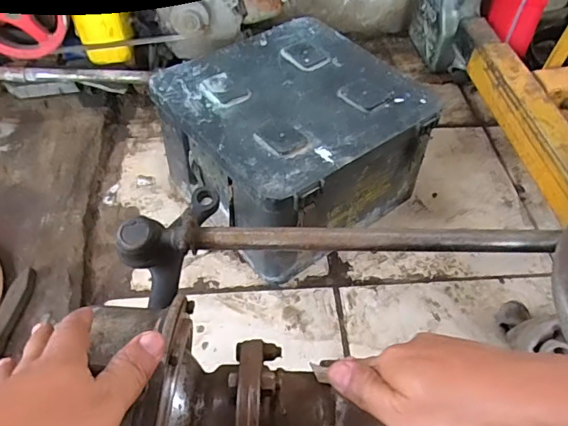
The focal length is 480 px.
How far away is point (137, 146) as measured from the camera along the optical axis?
988 millimetres

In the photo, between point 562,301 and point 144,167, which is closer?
point 562,301

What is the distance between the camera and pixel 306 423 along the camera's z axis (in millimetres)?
352

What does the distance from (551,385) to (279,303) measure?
56.9 cm

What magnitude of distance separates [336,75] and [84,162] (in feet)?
1.664

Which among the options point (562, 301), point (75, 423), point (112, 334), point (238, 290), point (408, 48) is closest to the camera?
point (75, 423)

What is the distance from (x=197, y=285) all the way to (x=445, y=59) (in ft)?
2.534

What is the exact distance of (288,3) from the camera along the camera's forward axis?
96.9 cm

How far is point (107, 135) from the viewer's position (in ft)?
3.232

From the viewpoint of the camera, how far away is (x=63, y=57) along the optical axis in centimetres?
104.4

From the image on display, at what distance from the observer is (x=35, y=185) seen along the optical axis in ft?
2.899

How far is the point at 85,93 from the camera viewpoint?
1.029 meters

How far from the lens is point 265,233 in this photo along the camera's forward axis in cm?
44.6

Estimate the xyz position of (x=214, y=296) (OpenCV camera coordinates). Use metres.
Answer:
(-0.113, 0.136, 0.786)

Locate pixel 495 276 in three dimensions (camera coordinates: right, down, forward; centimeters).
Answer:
(36.4, 10.9, 82.6)

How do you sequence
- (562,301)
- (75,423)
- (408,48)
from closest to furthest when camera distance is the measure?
(75,423) → (562,301) → (408,48)

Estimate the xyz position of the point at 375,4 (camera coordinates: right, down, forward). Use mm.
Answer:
(230, -522, 1201)

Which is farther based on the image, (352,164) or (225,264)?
(225,264)

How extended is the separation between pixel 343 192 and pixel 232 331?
27.8 cm

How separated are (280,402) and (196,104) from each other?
527 mm

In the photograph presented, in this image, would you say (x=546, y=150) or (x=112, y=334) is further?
(x=546, y=150)

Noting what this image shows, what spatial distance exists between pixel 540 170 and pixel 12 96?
3.471 ft

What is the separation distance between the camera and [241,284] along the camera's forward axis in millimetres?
807
